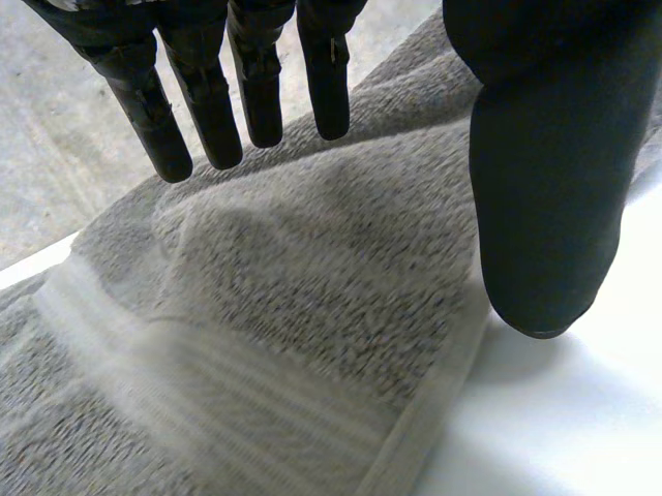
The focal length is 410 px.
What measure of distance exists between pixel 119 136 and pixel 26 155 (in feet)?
0.383

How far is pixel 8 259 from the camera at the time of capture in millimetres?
519

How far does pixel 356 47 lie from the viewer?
85.1cm

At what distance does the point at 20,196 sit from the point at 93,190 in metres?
0.085

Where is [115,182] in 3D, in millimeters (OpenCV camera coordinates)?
(-316, -101, 589)

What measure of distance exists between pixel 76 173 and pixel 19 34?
17.5cm

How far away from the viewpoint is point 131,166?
1.972ft

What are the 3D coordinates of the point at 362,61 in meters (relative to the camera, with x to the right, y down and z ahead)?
(0.065, -0.407, 0.865)

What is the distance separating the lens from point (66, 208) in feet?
1.820

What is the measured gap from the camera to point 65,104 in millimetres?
540

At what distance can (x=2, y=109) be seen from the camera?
0.501m

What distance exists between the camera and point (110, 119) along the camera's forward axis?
1.889 ft

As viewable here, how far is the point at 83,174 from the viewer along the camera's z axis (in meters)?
0.563
